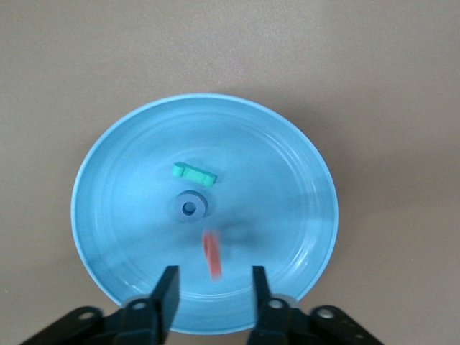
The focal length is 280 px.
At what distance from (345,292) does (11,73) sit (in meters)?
0.328

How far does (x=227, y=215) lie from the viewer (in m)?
0.224

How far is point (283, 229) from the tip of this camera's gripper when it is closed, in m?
0.083

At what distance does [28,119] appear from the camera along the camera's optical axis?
0.679 ft

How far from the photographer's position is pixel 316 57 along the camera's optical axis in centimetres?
20.1

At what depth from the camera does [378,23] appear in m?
0.196

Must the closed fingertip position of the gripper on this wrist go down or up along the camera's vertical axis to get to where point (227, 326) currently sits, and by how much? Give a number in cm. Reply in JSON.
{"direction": "down", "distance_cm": 6.5}

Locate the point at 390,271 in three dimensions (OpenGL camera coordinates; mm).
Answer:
(145, -88, -254)

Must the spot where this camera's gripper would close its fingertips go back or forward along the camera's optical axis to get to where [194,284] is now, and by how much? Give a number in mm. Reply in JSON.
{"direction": "forward", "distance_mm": 75}

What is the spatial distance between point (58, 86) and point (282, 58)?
16.3 cm

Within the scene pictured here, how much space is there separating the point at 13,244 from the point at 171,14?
227 mm

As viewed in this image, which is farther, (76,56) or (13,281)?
(13,281)

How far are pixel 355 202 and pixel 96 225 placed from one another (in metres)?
0.210

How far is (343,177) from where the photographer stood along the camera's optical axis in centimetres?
22.7

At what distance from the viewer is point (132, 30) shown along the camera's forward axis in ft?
0.631

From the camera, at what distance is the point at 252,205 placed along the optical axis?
221 millimetres

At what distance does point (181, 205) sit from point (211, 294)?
0.085 meters

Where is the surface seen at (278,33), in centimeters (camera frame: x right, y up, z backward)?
(3.3, 10.1, -19.6)

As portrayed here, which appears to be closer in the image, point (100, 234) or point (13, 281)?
point (100, 234)

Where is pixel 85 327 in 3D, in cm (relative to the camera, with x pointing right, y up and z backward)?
(-5.3, -5.6, -10.0)

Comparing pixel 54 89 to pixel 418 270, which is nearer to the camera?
pixel 54 89

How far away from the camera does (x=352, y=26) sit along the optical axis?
196 millimetres

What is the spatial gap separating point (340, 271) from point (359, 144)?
11.7cm

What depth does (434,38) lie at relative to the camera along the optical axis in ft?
0.655

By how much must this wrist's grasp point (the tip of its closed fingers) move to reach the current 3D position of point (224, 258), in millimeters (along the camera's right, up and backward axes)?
(4, -7, -70)
